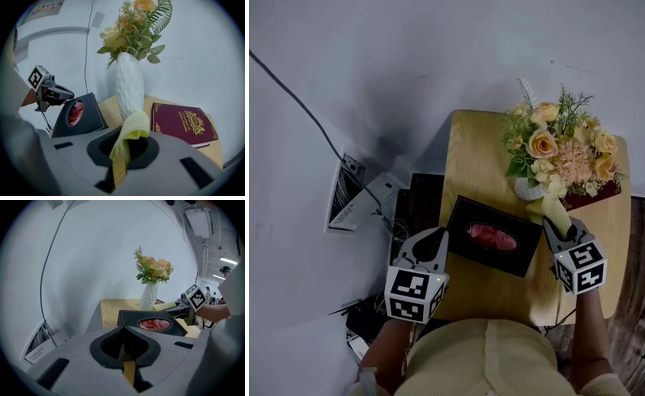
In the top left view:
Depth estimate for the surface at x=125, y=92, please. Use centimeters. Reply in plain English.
Judging by eye, the surface at x=125, y=92 is 11.9 centimeters from the camera.
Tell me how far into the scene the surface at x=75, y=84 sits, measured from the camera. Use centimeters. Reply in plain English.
The surface at x=75, y=84 lies at roughly 49.5 centimeters from the camera.
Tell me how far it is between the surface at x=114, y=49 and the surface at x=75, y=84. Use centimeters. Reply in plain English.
The surface at x=75, y=84 lies at a distance from the surface at x=114, y=49 of about 62.8 centimeters.
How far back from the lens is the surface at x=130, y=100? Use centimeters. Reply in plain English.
In camera coordinates, the surface at x=130, y=100 has a depth of 12.4 centimeters.
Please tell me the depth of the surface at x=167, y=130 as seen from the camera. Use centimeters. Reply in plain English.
From the viewpoint of this photo, the surface at x=167, y=130 is 10.9 centimeters away.
